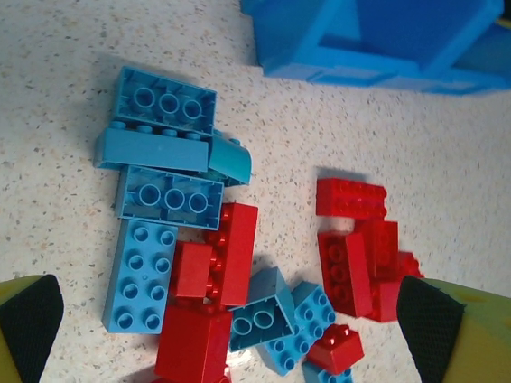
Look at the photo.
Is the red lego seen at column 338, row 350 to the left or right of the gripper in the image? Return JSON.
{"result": "right"}
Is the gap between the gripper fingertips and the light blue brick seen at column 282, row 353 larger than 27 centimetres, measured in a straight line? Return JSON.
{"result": false}
